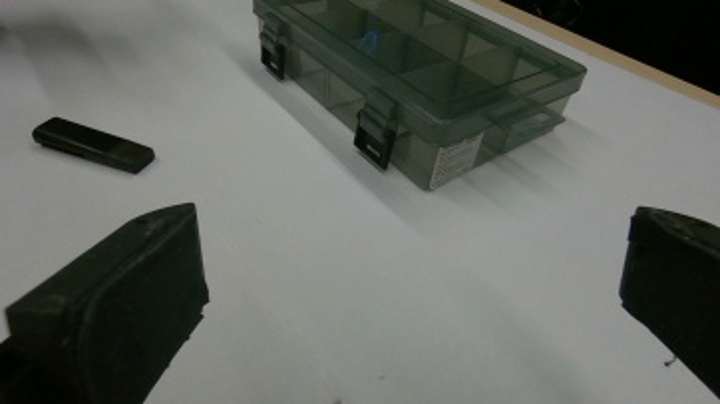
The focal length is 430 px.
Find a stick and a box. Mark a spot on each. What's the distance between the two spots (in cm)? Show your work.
Stick: pixel (94, 148), depth ≈ 22.2 cm
Box: pixel (422, 56), depth ≈ 28.5 cm
Difference across the image ≈ 18.8 cm
Depth difference = 28.5 - 22.2 = 6.3 cm
Distance = √(difference across the image² + depth difference²) = √(18.8² + 6.3²) = 19.8 cm
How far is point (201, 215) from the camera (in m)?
0.206
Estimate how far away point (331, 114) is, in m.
0.283
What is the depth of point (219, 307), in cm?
17.1
